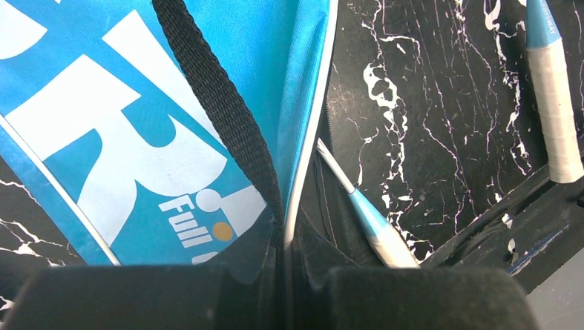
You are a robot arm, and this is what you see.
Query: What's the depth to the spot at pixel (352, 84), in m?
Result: About 0.254m
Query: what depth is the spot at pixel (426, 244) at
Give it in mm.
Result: About 320mm
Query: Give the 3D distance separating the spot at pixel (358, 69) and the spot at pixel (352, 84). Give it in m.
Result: About 0.013m
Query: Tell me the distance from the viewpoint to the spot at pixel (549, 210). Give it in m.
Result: About 0.384m
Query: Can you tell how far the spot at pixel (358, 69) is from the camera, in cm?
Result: About 25.3cm
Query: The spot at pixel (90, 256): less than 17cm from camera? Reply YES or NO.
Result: NO
